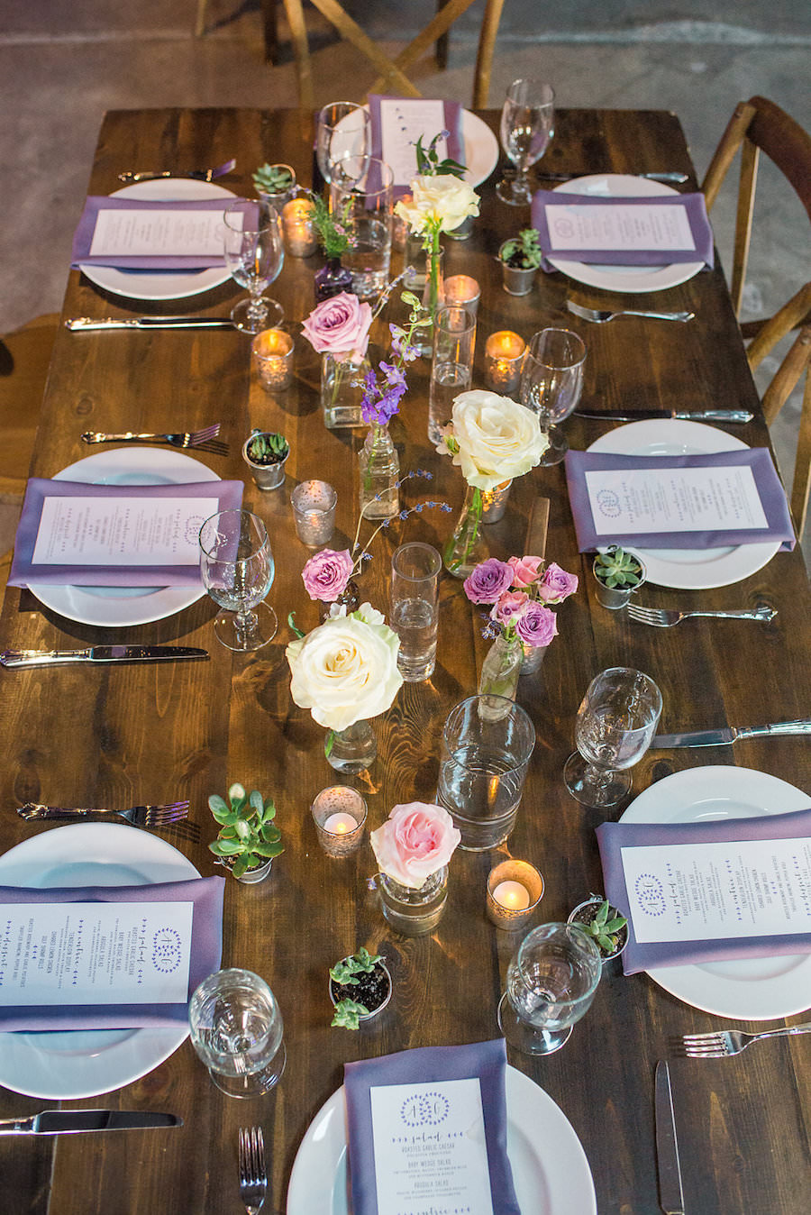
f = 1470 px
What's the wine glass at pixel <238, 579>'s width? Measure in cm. ~8.8 cm.
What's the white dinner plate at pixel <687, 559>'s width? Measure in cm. ~22.8 cm.
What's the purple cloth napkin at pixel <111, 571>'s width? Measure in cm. ~12.6 cm.
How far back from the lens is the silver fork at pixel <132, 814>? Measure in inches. ~65.5 in.
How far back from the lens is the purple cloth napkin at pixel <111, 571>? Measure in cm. ~182.6 cm.
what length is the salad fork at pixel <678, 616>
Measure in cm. ~18.3 cm.
